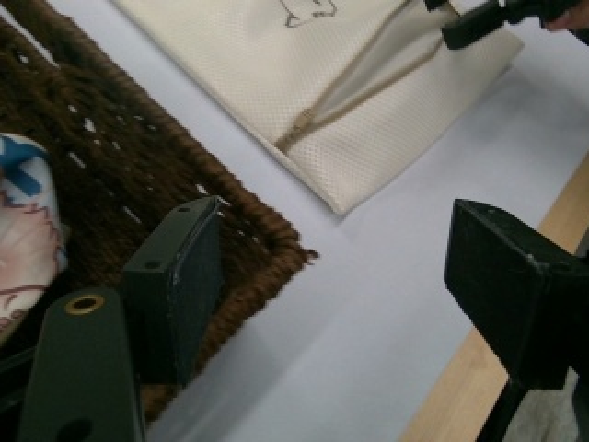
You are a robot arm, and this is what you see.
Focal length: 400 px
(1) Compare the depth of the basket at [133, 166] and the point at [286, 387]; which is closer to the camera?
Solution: The closer one is the basket at [133, 166].
